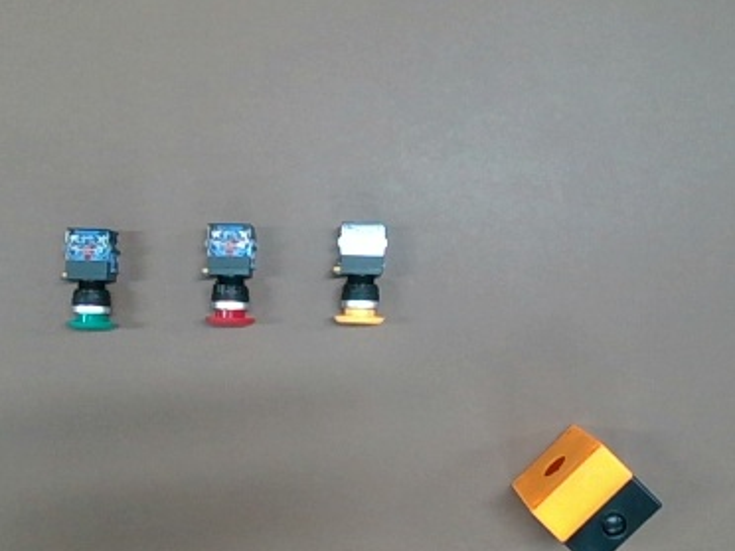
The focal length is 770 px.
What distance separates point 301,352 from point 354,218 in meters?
0.115

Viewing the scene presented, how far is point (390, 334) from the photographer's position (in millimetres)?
615

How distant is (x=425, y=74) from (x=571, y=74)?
11.3 cm

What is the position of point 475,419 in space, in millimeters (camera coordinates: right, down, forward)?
(87, 118, 617)

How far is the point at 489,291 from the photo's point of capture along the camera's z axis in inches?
24.25

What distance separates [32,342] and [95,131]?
17.7cm

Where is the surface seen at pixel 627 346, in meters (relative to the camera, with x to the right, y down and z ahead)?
(0.208, 0.058, 0.620)

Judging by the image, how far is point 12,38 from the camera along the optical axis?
23.77 inches

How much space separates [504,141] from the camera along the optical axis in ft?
2.015

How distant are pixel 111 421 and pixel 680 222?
1.588ft

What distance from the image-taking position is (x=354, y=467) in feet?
2.020

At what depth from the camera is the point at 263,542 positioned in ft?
2.017

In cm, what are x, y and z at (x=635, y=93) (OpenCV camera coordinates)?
(20.7, -14.0, 61.6)

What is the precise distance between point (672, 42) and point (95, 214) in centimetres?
47.0

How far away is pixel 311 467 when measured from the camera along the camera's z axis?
0.615m

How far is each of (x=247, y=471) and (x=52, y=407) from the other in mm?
169

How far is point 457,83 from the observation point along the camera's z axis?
2.010 feet

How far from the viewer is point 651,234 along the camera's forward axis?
618 mm
